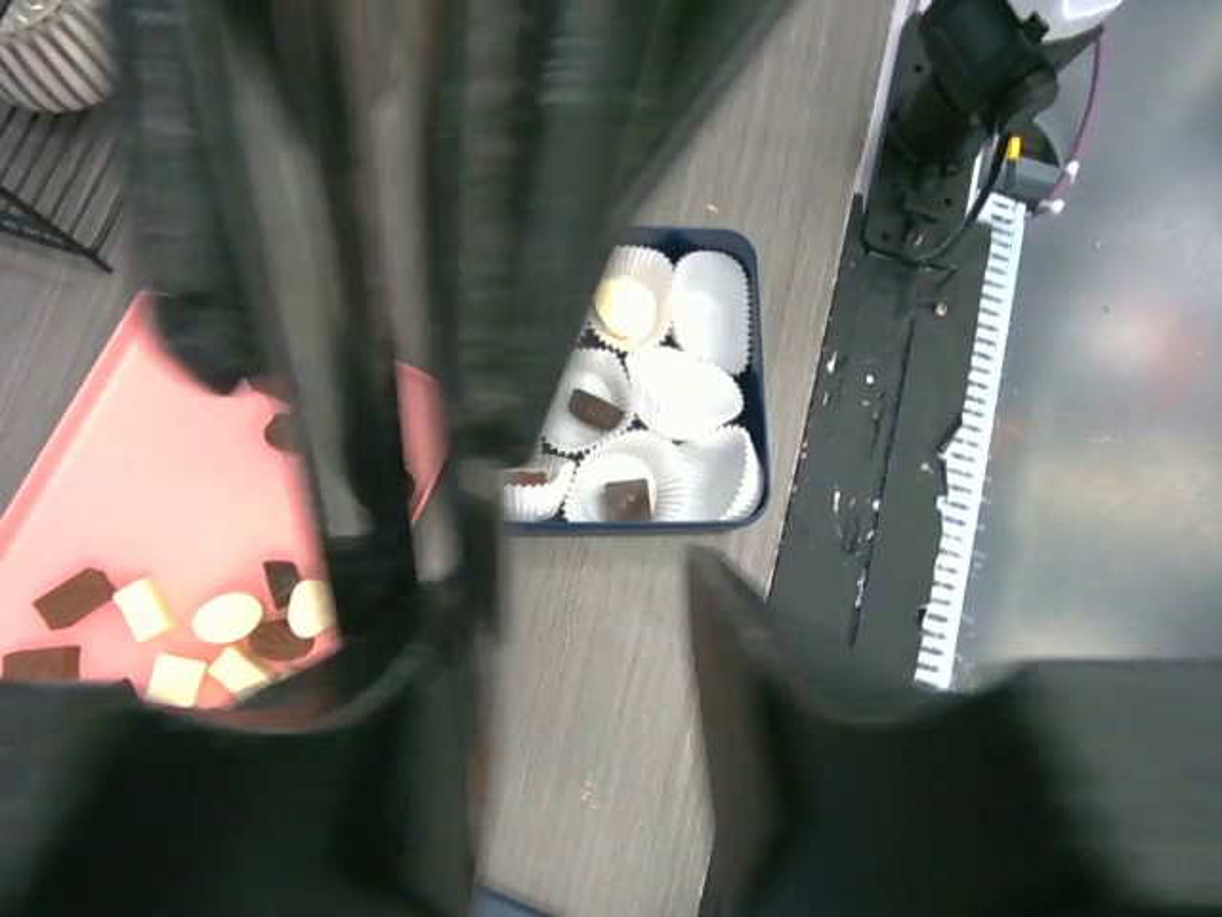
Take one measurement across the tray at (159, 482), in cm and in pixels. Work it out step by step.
Physical size ≈ 16.4 cm
Edges: (39, 456), (266, 594)
Size in the image = √((266 − 39)² + (594 − 456)²) = 266 px
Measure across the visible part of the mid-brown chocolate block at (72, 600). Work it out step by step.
Physical size ≈ 4.2 cm
Edges: (44, 619), (108, 577)
Size in the image = √((108 − 44)² + (619 − 577)²) = 77 px
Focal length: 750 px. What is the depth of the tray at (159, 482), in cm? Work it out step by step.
Distance = focal length × physical size / size in the image = 750 × 16.4 / 266 = 46.2 cm
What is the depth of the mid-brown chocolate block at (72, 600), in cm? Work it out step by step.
Distance = focal length × physical size / size in the image = 750 × 4.2 / 77 = 40.9 cm
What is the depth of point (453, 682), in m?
0.088
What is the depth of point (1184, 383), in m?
0.533
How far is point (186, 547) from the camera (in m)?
0.451
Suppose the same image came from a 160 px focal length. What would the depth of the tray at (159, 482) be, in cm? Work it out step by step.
Distance = focal length × physical size / size in the image = 160 × 16.4 / 266 = 9.9 cm
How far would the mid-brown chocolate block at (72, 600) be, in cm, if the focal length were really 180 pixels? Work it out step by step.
Distance = focal length × physical size / size in the image = 180 × 4.2 / 77 = 9.8 cm
